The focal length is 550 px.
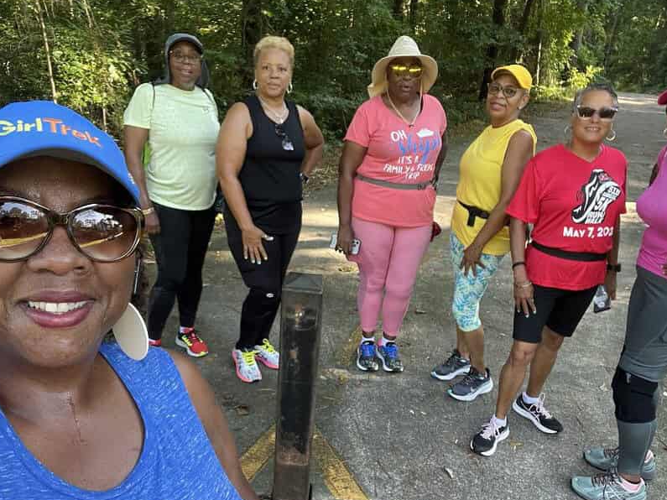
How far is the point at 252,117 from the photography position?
10.3 ft

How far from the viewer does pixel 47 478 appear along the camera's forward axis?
1030mm

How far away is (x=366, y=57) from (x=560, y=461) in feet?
31.3

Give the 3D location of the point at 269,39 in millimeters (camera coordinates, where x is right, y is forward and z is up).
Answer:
(-372, 3237, 1234)

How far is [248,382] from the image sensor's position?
3689mm

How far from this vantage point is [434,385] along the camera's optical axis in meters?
3.80

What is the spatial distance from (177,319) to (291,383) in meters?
2.36

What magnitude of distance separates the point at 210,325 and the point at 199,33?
6.49m

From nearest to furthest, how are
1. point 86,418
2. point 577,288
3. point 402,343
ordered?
1. point 86,418
2. point 577,288
3. point 402,343

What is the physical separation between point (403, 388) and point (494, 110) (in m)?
1.90

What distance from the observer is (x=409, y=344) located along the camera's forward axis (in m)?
4.40

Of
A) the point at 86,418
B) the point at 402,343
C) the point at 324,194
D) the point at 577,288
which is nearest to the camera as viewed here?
the point at 86,418

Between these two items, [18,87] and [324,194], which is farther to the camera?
[324,194]

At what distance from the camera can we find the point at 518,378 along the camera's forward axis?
307 cm

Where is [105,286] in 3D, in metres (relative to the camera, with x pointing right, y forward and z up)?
(-0.45, 1.11, -0.07)

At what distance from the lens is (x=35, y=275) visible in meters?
1.03

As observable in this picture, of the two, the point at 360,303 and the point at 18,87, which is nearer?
the point at 360,303

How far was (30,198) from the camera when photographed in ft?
3.35

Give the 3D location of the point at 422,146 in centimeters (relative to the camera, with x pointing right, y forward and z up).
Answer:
(56, 344, 65)

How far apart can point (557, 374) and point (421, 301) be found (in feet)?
4.80

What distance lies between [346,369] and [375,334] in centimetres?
62

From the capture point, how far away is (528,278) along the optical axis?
115 inches

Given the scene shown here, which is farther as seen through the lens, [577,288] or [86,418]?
[577,288]
